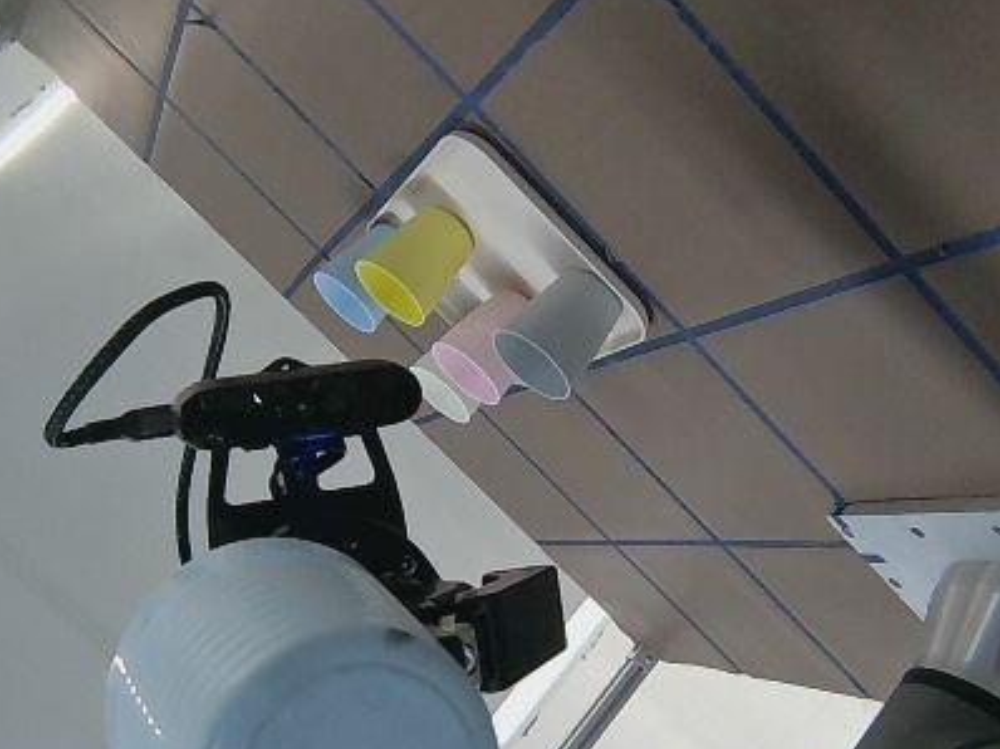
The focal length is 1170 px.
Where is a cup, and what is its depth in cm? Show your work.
Pixel: (410, 270)
Endpoints: (378, 302), (461, 219)
Size in pixels = √((461 - 378)² + (302 - 219)²) = 117 px
Actual size ≈ 10.2 cm
Distance = focal length · actual size / size in pixels = 1170 · 10.2 / 117 = 102.0 cm
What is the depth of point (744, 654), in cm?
136.2
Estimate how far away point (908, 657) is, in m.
1.065
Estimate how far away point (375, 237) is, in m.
1.086
